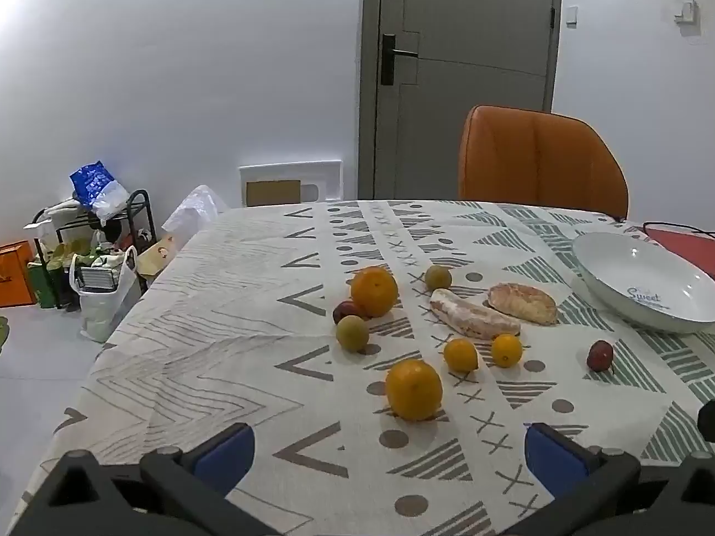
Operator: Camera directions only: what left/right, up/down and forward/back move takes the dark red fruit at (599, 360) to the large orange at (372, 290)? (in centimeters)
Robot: left by 18.4 cm / up by 5.8 cm / forward by 4.5 cm
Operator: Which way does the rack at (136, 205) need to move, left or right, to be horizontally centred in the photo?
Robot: right
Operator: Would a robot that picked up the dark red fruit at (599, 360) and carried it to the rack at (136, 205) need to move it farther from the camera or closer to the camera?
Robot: farther
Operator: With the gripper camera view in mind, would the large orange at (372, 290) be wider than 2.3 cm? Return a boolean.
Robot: true
